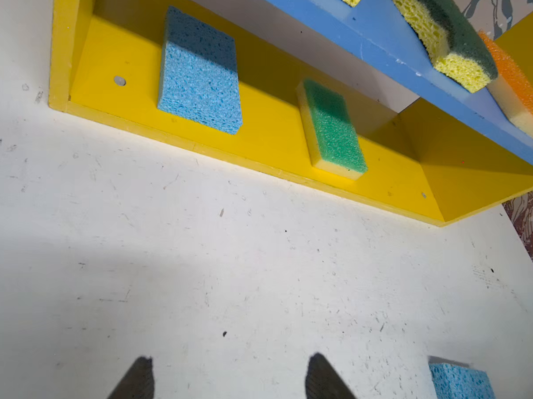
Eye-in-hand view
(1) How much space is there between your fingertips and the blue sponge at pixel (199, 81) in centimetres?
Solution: 23.2 centimetres.
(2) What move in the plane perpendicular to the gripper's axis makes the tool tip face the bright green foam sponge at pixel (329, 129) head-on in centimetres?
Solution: Right 11.8 centimetres, up 0.0 centimetres.
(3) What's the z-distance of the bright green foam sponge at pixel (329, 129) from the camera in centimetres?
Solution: 33.7 centimetres.
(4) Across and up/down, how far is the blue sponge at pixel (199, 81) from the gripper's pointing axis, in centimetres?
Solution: Left 2.3 centimetres, up 5.4 centimetres.
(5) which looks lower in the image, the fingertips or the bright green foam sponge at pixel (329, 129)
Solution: The fingertips.
